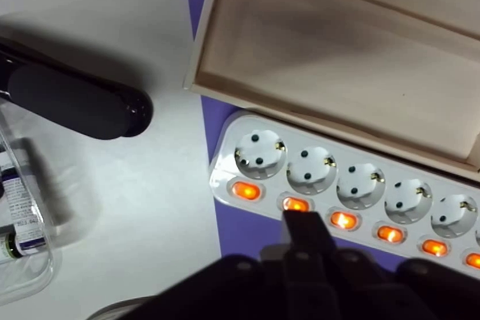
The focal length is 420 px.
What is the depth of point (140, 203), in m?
0.37
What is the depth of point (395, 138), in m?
0.35
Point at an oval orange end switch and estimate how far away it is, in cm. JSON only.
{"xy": [245, 190], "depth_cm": 32.8}
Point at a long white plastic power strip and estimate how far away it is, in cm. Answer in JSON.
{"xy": [378, 213], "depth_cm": 33.6}
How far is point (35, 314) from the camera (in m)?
0.40
